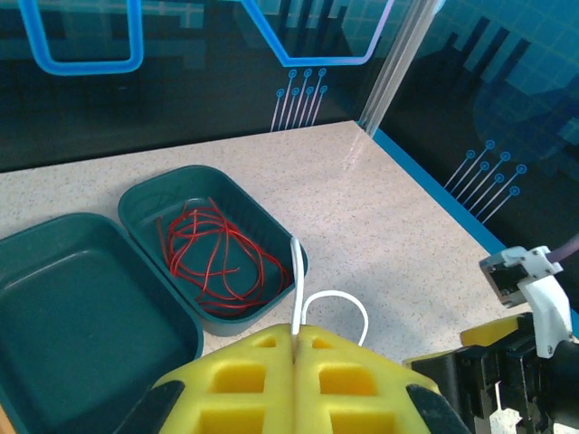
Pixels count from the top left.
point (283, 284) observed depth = 0.493 m.
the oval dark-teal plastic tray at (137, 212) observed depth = 0.485 m.
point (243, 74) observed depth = 0.619 m.
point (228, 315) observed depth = 0.445 m.
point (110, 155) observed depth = 0.589 m.
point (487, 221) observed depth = 0.718 m.
